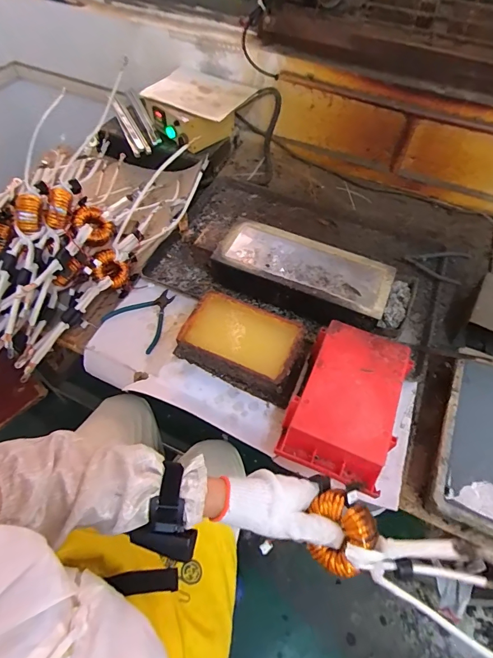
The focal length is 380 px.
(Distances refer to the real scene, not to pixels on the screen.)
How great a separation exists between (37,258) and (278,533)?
0.640 m

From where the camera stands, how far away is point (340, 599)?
3.803 ft

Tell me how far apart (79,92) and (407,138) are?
1.079m

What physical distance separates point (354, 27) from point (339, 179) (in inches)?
13.09

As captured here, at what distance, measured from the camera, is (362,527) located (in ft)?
1.272

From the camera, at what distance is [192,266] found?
857mm

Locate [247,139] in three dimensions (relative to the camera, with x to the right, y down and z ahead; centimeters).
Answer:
(0.4, -57.1, 115.9)

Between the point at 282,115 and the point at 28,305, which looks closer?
the point at 28,305

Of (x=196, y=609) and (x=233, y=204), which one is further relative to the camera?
(x=233, y=204)

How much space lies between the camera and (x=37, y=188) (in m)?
0.735

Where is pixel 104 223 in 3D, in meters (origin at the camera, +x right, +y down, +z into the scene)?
(-0.289, -0.215, 0.783)

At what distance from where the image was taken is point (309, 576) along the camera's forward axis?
1.165 m

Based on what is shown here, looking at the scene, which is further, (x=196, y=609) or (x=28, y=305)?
(x=28, y=305)

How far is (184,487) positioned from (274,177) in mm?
925

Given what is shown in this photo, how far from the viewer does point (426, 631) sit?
3.783 feet

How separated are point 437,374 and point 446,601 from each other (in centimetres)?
74.0

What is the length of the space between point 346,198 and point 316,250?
335mm

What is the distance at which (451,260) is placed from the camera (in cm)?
91.0

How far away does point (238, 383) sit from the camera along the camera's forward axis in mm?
693

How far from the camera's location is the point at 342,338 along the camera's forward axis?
624 mm

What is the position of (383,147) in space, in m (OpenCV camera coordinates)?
(0.364, -0.484, 1.022)

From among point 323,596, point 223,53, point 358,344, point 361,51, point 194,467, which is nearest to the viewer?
point 194,467

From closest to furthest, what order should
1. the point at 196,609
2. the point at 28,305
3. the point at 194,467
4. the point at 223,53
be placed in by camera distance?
the point at 194,467 < the point at 196,609 < the point at 28,305 < the point at 223,53
